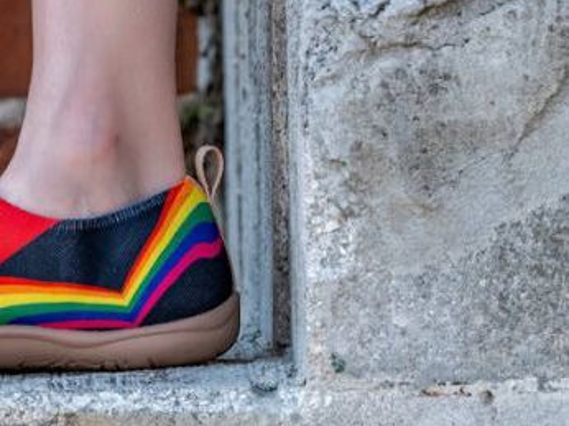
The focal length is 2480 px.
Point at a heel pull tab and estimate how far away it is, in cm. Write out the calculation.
Position in the image: (211, 173)
Opposite edges: (208, 143), (211, 203)
Span in the image = √((211 − 208)² + (203 − 143)²) = 60 px
True span ≈ 3.2 cm
Depth = focal length × true span / span in the image = 2480 × 3.2 / 60 = 132.3 cm
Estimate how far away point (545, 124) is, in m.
1.164
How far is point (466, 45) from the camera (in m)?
1.160
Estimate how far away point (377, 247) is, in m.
1.167
